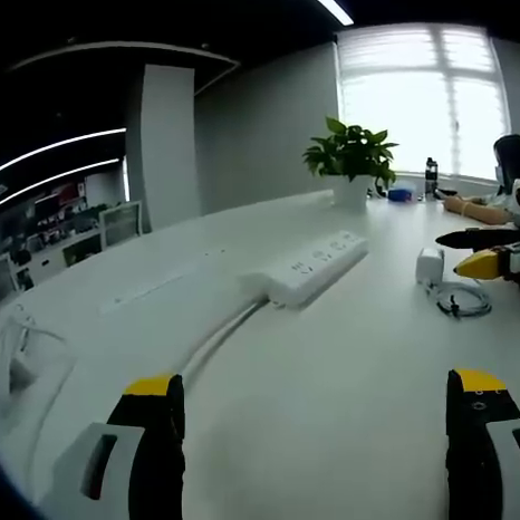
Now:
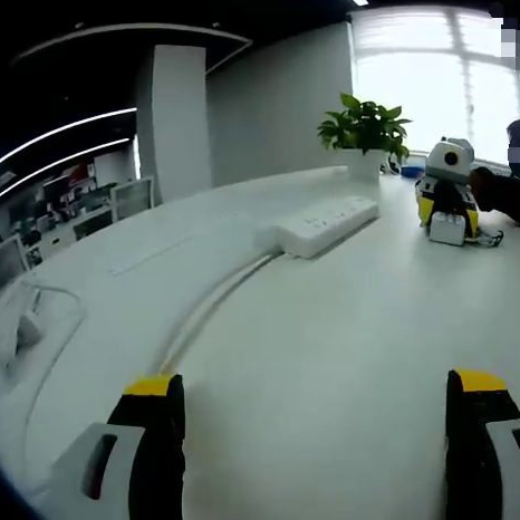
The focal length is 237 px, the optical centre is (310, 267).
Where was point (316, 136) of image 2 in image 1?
[302, 163]
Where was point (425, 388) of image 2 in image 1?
[411, 443]
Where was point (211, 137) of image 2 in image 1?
[199, 161]
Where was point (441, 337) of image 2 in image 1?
[428, 389]
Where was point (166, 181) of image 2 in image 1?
[155, 205]
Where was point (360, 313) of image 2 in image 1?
[348, 368]
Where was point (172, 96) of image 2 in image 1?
[161, 118]
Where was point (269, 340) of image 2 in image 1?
[259, 401]
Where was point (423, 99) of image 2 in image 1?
[409, 119]
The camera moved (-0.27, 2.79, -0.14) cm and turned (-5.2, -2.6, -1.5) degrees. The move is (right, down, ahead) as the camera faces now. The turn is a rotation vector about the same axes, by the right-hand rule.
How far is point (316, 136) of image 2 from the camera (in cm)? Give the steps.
In image 1: (302, 163)
Lens distortion: too large to triangulate
Estimated depth: about 229.5 cm
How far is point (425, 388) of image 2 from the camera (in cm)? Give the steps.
In image 1: (411, 443)
Lens distortion: too large to triangulate
Estimated depth: about 11.0 cm
